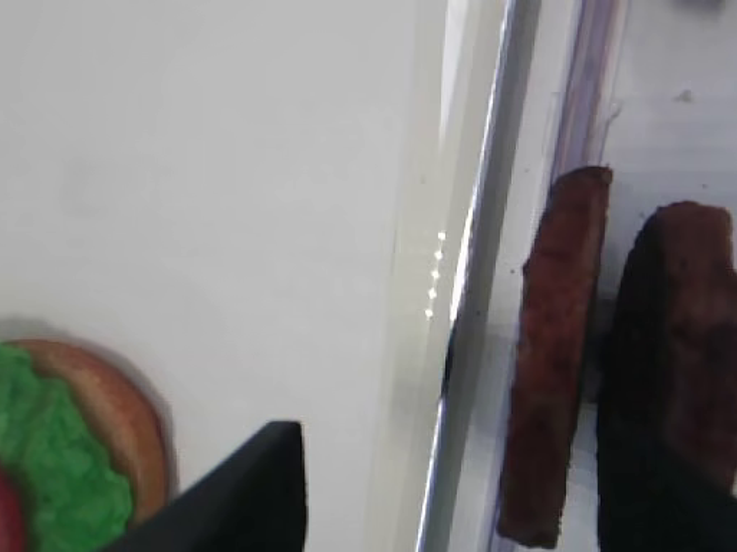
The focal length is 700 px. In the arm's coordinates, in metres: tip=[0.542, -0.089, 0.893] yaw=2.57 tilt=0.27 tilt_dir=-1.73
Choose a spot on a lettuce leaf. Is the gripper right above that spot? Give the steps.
Lettuce leaf: at (78, 502)
Spot straight below the gripper: (485, 355)
Gap right in the picture ≈ -0.125 m
Gap up in the picture ≈ -0.046 m
Picture right, in the arm's axes = (cos(yaw), sin(yaw)) = (cos(2.57), sin(2.57)) = (-0.841, 0.541)
Picture up, in the arm's axes = (-sin(yaw), cos(yaw)) = (-0.541, -0.841)
Move = gap right · picture right + gap up · picture up = -0.125 · (-0.841, 0.541) + (-0.046) · (-0.541, -0.841) = (0.130, -0.029) m
Target = tip + move = (0.542, -0.089) + (0.130, -0.029) = (0.672, -0.118) m
Distance to move = √(0.130² + (-0.029)²) = 0.133 m
Lined up (within 0.02 m)? 0.133 ≥ 0.02, so no
